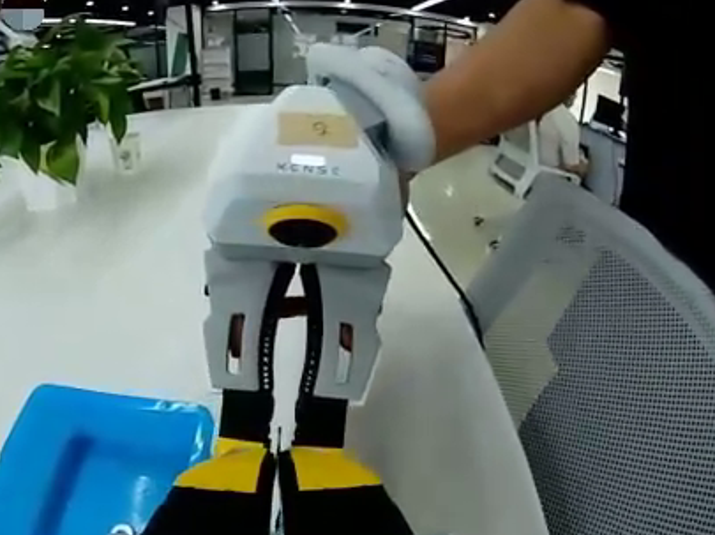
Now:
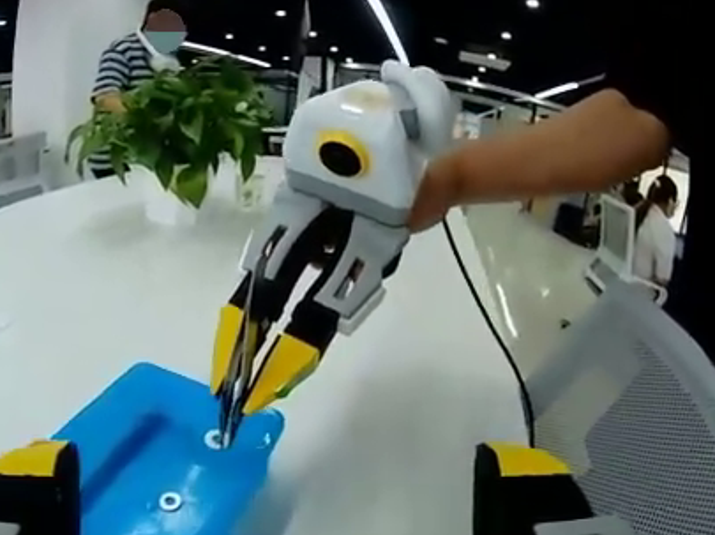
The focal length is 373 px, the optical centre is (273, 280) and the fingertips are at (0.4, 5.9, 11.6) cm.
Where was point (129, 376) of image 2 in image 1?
[34, 406]
